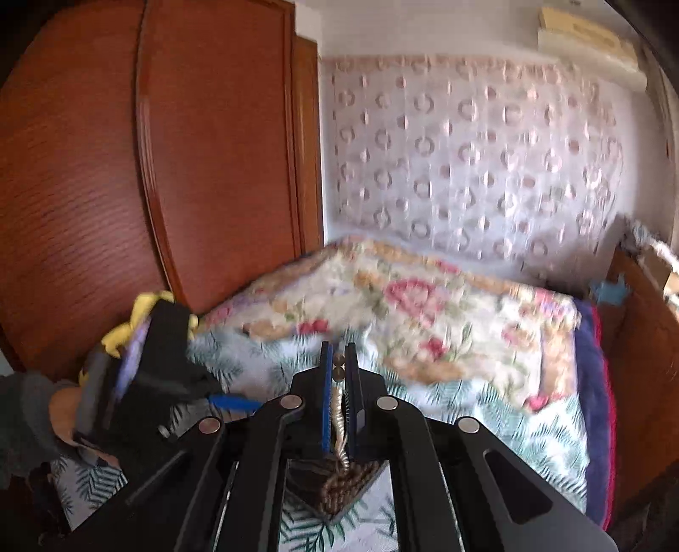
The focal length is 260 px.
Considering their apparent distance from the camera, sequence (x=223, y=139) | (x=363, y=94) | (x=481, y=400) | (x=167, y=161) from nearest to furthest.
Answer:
(x=481, y=400), (x=167, y=161), (x=223, y=139), (x=363, y=94)

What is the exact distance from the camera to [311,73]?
1597mm

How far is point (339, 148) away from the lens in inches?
77.52

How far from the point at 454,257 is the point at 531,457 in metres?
1.679

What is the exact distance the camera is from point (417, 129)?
156.7 cm

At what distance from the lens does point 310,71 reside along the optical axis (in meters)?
1.566

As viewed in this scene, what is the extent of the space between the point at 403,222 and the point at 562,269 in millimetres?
1315

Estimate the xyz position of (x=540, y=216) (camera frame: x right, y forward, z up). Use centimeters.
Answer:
(138.2, 134.5, 47.9)

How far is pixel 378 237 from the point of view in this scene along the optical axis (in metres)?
2.175

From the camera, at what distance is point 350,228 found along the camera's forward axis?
2.275 m

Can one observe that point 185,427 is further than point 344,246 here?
No

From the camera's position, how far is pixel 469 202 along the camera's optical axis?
1.626 metres

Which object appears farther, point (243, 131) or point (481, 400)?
point (243, 131)

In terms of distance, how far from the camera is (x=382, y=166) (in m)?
1.859

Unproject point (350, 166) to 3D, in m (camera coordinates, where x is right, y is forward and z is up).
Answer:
(0.099, 2.002, 0.989)

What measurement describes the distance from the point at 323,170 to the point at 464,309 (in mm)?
1756

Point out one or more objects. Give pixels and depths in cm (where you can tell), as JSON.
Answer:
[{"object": "strand", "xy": [339, 421]}, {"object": "box", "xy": [339, 488], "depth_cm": 20.4}, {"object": "wooden wardrobe", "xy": [148, 170], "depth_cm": 61.1}, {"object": "pearl necklace", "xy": [338, 373]}]

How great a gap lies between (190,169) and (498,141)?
1764 millimetres
